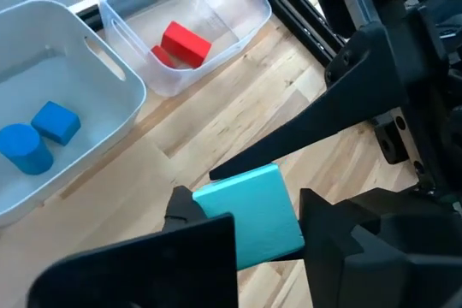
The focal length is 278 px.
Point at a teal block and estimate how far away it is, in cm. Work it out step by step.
Position in the image: (244, 205)
Opposite edges: (234, 177), (263, 261)
Size in the image = sqrt((263 - 234)^2 + (261 - 177)^2) = 89 px
Physical size ≈ 3.1 cm
Depth = focal length * physical size / size in the image = 278 * 3.1 / 89 = 9.7 cm
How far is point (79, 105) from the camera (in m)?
0.317
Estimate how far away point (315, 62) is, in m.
0.508
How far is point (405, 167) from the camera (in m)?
0.530
